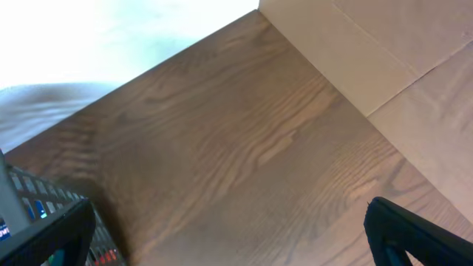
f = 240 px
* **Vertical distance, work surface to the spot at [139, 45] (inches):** 3.5
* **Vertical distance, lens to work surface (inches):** 20.4
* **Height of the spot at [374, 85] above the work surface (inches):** 3.5
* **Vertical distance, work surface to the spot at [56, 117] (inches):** 0.7
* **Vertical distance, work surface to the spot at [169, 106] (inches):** 0.0
